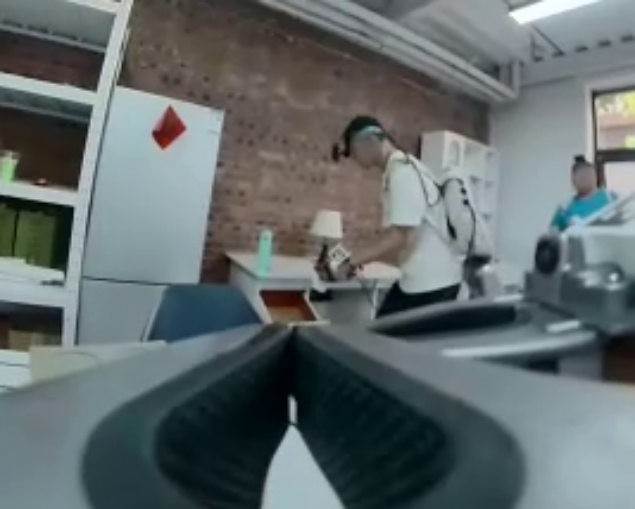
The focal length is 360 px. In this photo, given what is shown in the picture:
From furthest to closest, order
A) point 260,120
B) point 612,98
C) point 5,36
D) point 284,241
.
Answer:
1. point 612,98
2. point 284,241
3. point 260,120
4. point 5,36

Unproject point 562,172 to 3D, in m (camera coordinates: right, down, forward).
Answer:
(2.465, -0.684, 3.230)

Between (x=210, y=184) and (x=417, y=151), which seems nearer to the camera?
(x=210, y=184)

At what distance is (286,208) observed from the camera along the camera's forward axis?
8.273 feet

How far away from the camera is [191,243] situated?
5.227ft

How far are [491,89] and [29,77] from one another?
12.532 ft

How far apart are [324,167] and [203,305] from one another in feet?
5.679

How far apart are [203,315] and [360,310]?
1665 millimetres

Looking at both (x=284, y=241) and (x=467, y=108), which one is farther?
(x=467, y=108)

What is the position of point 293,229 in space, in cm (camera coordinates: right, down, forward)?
(-16.8, -17.4, 259.2)

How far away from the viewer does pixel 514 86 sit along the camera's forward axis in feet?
10.604

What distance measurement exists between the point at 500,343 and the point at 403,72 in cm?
328.3

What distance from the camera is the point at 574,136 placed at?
10.146ft

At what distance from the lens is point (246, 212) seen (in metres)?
2.356

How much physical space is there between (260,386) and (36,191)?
1.509m

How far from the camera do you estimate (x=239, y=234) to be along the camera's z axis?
2.360 metres

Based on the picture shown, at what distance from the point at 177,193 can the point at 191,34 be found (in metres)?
1.173

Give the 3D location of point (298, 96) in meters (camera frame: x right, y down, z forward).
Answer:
(-0.124, -1.119, 2.385)

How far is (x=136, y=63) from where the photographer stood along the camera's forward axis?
173.6 centimetres

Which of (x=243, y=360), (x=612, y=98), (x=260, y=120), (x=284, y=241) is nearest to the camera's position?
(x=243, y=360)

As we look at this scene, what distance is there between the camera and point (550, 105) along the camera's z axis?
321.1 centimetres

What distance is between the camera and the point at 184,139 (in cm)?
145.7

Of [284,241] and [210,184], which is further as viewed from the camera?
[284,241]
